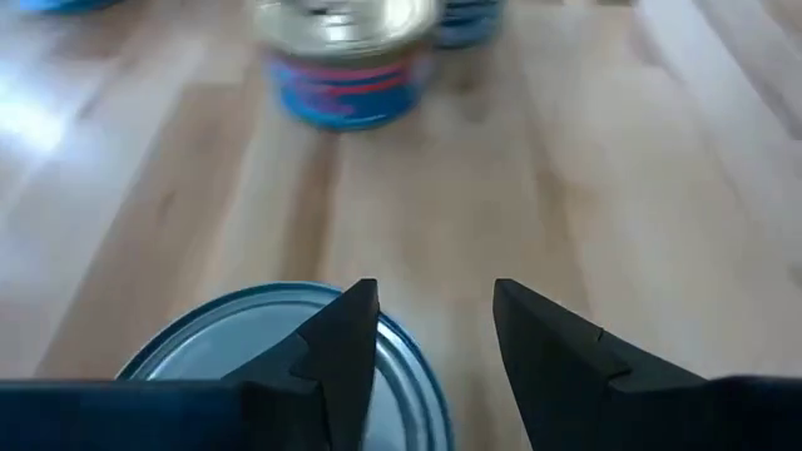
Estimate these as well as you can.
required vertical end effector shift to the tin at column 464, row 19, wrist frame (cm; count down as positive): -9
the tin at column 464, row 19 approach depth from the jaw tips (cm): 15
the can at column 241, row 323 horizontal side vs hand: left
